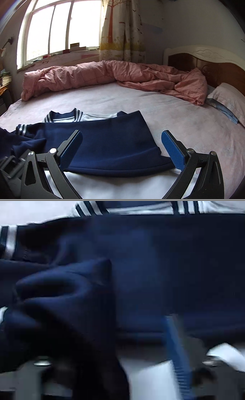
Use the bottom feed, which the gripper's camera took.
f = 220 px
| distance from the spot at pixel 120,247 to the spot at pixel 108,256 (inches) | 0.7 |
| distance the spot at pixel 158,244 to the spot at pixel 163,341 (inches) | 4.6 |
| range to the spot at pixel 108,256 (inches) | 8.8 |
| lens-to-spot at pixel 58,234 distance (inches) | 9.9 |
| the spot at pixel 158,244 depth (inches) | 9.1 |
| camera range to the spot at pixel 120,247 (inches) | 9.2 |
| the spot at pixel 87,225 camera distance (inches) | 10.2 |
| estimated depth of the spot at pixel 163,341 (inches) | 6.1 |
